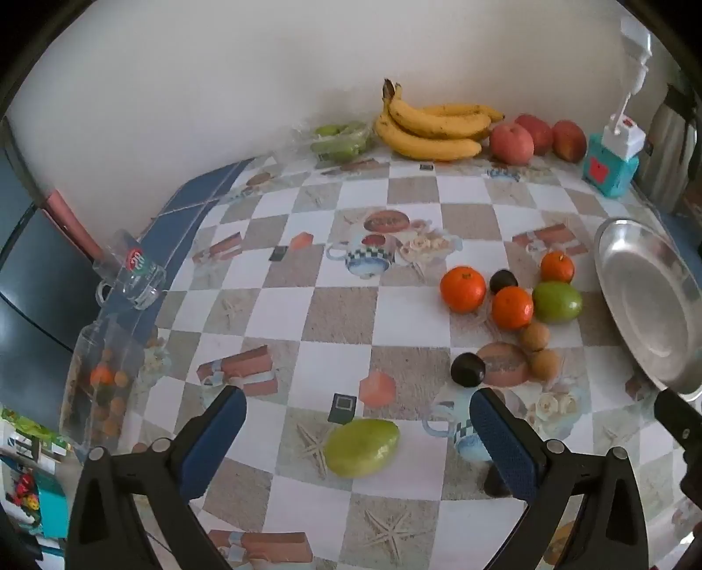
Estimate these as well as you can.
Operator: Can you measure the green fruit seen at (363,447) to the surface at (165,123)? Measure in centimeters. No need to be exact. Format: JSON
Robot: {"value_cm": 81}
Operator: camera to the green fruit seen at (363,447) distance pls
Measure in centimeters. No need to be exact. Format: JSON
Robot: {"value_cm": 16}
Operator: Find the distance between the surface at (474,189) and the camera. Measure in centimeters. No need to be exact. Format: JSON
Robot: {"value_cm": 31}
Operator: How far back is the surface at (218,119) relative to the surface at (202,363), as seen by the camera? Measure in centimeters. No need to be exact. Format: JSON
Robot: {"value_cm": 19}
Operator: For this image, determine the depth of the worktop seen at (394,325). Measure in centimeters. No need to be exact. Format: JSON
Robot: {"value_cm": 24}
